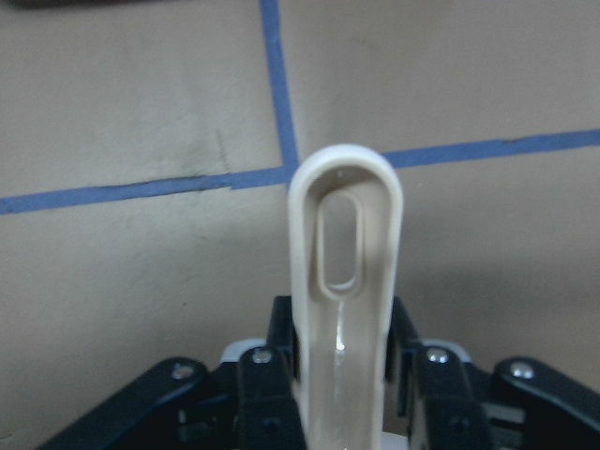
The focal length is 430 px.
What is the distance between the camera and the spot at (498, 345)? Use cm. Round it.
about 25 cm

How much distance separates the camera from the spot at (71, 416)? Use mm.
about 261 mm

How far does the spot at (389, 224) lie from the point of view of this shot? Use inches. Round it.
about 5 in

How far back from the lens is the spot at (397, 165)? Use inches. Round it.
about 10 in

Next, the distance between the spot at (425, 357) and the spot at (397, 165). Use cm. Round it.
about 16 cm

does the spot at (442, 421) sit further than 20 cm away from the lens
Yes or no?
no

